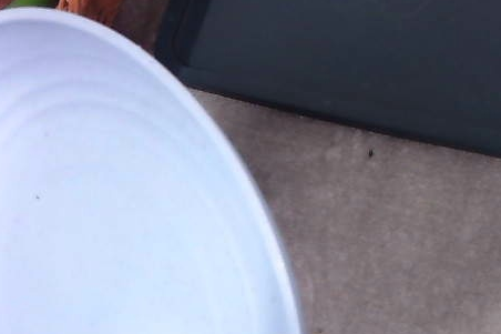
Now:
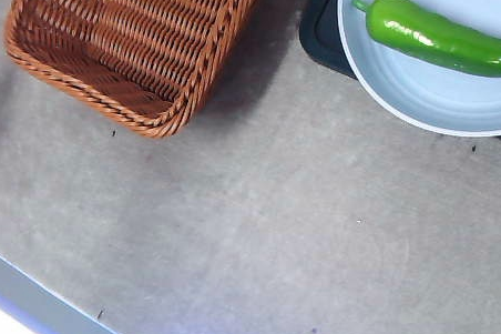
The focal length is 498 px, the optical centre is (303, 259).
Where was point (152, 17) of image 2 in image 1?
out of view
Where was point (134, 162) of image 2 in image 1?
out of view
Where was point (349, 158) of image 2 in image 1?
hidden
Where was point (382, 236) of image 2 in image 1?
hidden
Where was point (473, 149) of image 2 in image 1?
[370, 153]
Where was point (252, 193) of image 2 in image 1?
hidden
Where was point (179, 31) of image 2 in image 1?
hidden
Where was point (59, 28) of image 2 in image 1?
out of view
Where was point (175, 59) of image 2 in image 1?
hidden
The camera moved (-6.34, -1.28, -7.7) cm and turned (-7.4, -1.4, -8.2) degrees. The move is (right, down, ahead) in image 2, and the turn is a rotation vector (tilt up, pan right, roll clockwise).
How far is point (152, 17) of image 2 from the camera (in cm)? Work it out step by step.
In image 1: out of view, so can't triangulate
Estimated depth ≈ 42.2 cm
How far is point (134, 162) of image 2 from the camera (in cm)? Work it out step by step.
In image 1: out of view, so can't triangulate
Estimated depth ≈ 43.3 cm
